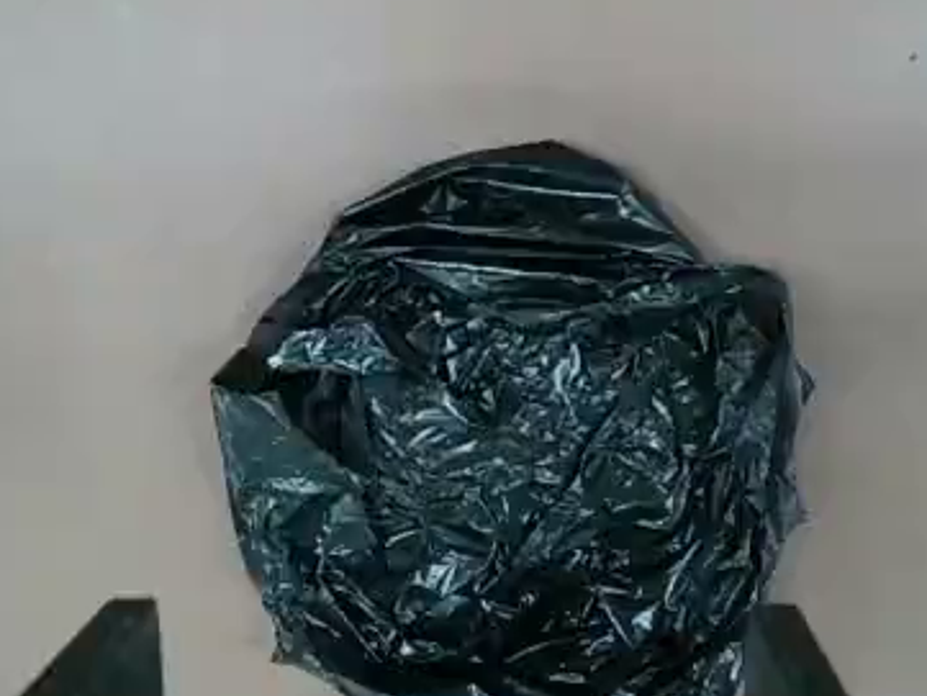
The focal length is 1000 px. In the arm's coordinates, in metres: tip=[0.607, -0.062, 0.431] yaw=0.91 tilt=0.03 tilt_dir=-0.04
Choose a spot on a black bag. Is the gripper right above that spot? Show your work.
Black bag: pixel (512, 417)
Going straight down, the gripper lands at: (495, 280)
Gap right in the picture ≈ 0.009 m
Gap up in the picture ≈ -0.083 m
Picture right, in the arm's axes = (cos(yaw), sin(yaw)) = (cos(0.91), sin(0.91)) = (0.614, 0.790)
Picture up, in the arm's axes = (-sin(yaw), cos(yaw)) = (-0.790, 0.614)
Move = gap right × picture right + gap up × picture up = 0.009 × (0.614, 0.790) + (-0.083) × (-0.790, 0.614) = (0.071, -0.044) m
New position = tip + move = (0.607, -0.062) + (0.071, -0.044) = (0.678, -0.106) m
Length of the move = √(0.071² + (-0.044)²) = 0.084 m
Lined up (within 0.02 m)? 0.084 ≥ 0.02, so no
